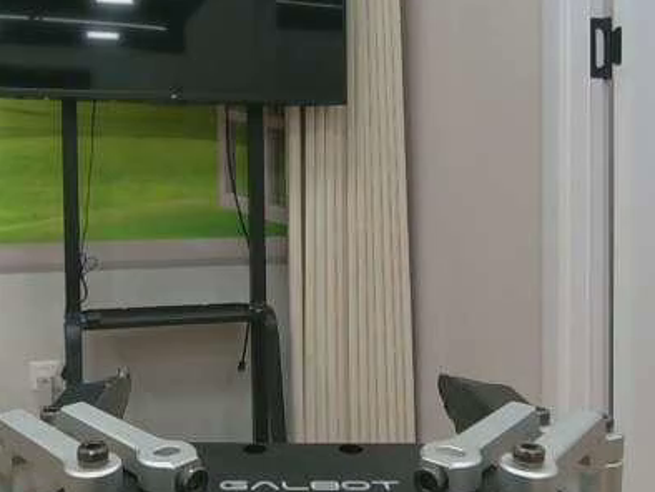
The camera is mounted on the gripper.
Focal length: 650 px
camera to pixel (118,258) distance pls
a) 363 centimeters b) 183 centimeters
b)
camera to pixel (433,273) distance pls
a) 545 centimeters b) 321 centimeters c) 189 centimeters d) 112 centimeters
c)
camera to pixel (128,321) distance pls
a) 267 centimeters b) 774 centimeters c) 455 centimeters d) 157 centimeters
d)
